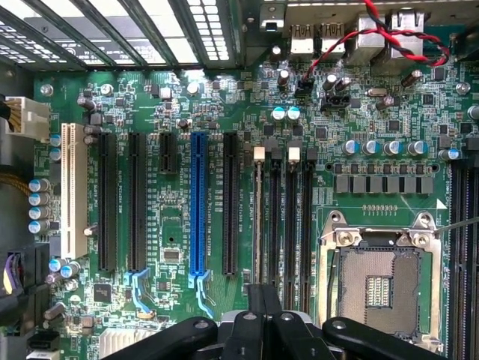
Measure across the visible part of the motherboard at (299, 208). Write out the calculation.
Real size ≈ 27.1 cm
Opposite edges: (35, 212), (455, 207)
Size in the image = √((455 - 35)² + (212 - 207)²) = 420 px
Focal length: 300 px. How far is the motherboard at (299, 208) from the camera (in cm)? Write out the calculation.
Distance = focal length · real size / size in the image = 300 · 27.1 / 420 = 19.4 cm
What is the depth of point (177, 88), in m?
0.194
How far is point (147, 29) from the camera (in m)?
0.144
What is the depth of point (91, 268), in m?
0.199
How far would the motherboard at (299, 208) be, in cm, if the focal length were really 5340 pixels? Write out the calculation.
Distance = focal length · real size / size in the image = 5340 · 27.1 / 420 = 344.6 cm
